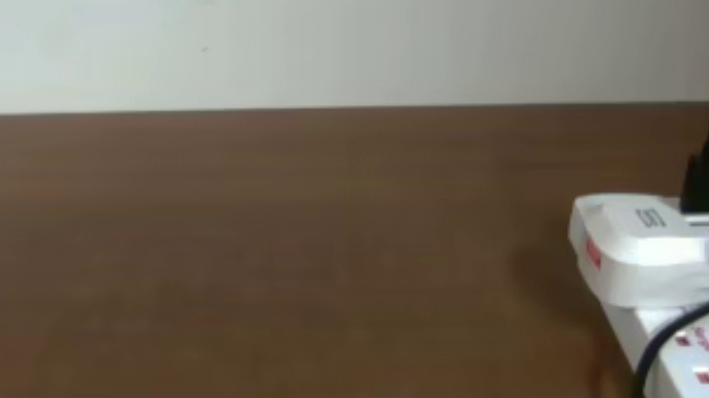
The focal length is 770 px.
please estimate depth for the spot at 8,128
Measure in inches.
~23.3 inches
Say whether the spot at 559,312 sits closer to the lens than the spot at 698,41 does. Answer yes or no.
yes
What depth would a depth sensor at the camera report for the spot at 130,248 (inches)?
~17.5 inches
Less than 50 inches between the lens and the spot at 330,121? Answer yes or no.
yes
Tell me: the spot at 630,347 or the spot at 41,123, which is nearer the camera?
the spot at 630,347
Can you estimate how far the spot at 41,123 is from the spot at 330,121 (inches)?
~9.3 inches
